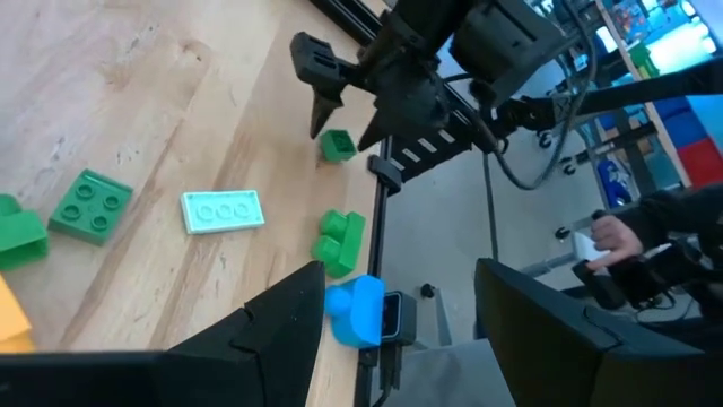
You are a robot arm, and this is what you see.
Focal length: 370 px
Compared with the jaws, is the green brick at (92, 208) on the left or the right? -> Left
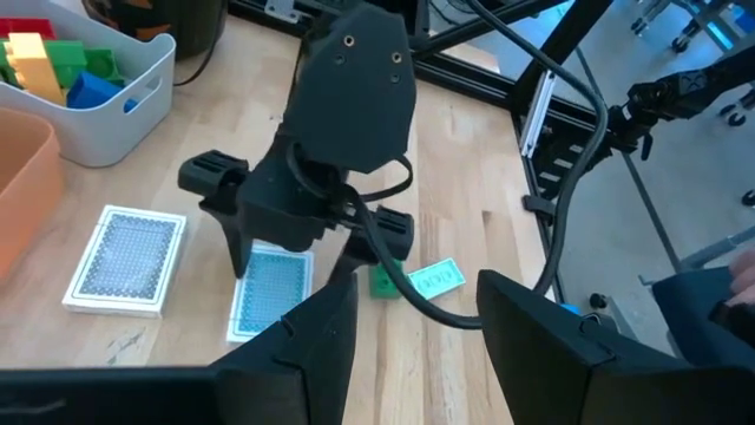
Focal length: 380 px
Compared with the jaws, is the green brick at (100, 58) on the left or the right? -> Left
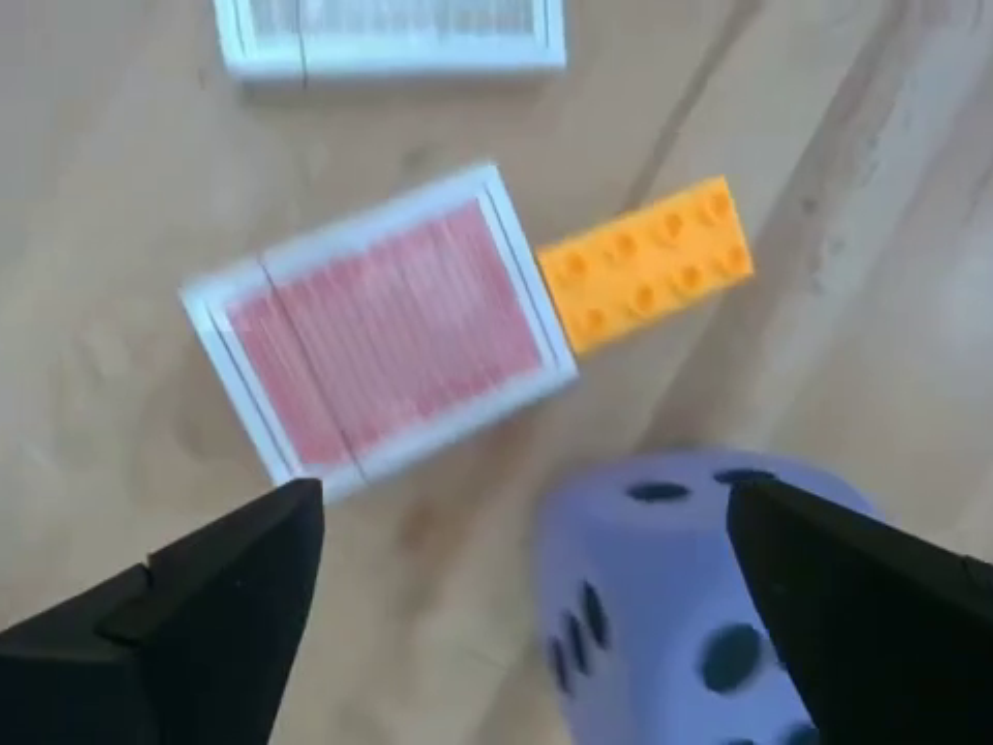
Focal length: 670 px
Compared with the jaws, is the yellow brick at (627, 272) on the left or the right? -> Right
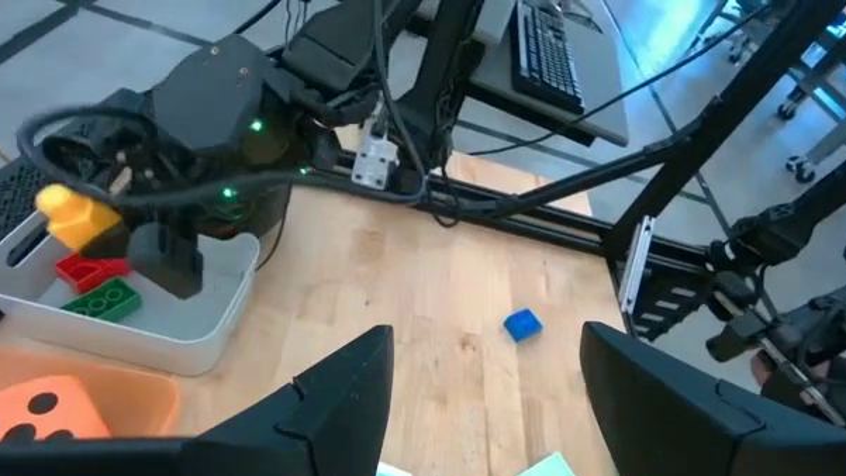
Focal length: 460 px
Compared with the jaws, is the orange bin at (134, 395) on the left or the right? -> Left
